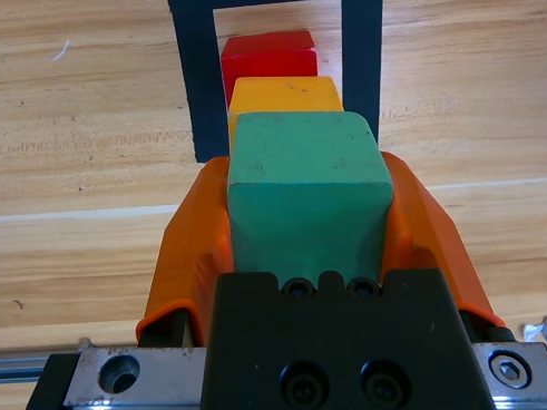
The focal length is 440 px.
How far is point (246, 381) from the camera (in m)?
0.061
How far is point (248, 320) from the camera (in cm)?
7.0
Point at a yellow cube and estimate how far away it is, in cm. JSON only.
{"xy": [313, 93], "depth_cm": 17.2}
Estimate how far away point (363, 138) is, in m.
0.123
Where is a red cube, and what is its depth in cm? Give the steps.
Position in the image: (286, 52)
Edges: (222, 72), (315, 55)
Size in the image = sqrt((315 - 222)**2 + (72 - 55)**2) = 95 px
Actual size ~ 3.9 cm
Distance from the camera = focal length * actual size / size in the image = 440 * 3.9 / 95 = 18.1 cm
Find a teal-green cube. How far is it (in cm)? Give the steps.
Position in the image: (311, 192)
Edges: (227, 199), (391, 197)
Size in the image = sqrt((391 - 227)**2 + (199 - 197)**2) = 164 px
Actual size ~ 4.0 cm
Distance from the camera = focal length * actual size / size in the image = 440 * 4.0 / 164 = 10.7 cm
